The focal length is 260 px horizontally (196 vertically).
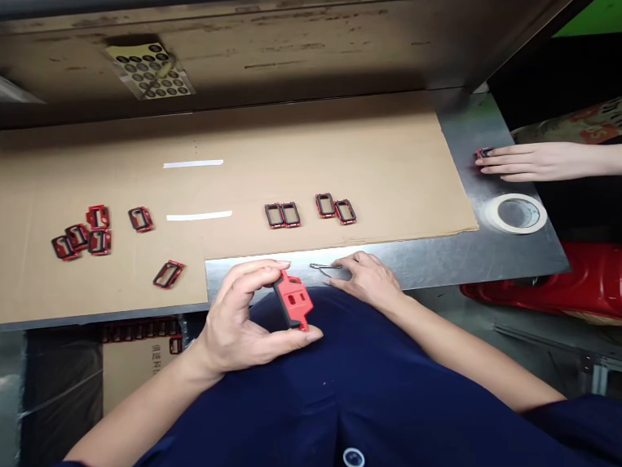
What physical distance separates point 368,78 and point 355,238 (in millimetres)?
439

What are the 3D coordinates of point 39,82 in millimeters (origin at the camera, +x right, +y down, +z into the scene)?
(-465, -342, 370)

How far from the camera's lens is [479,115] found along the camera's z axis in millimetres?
590

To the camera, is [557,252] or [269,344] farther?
[557,252]

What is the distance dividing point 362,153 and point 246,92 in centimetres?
29.6

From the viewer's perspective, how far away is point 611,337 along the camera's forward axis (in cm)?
159.4

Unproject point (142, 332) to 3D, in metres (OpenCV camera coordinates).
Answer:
(-0.527, 0.407, 0.790)

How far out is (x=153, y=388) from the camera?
24.6cm

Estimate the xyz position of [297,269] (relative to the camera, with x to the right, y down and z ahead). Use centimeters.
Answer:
(-2.8, 9.2, 50.7)

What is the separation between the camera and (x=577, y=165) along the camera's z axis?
45.3cm

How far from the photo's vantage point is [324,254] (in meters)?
0.520

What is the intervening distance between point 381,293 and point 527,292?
1.019 meters

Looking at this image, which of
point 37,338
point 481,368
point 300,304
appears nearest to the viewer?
point 300,304

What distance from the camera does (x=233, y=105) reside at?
1.732 feet

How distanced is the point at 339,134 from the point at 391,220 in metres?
0.277

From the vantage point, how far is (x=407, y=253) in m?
0.535

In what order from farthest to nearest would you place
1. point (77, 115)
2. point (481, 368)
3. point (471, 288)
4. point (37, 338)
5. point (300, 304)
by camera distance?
point (471, 288)
point (37, 338)
point (77, 115)
point (481, 368)
point (300, 304)

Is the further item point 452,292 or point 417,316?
point 452,292

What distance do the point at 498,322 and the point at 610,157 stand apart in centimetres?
132.8

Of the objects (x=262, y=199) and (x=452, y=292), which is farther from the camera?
(x=452, y=292)

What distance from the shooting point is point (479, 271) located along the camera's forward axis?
0.544m

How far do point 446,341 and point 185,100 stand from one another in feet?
2.353

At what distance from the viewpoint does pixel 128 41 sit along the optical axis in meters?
0.328
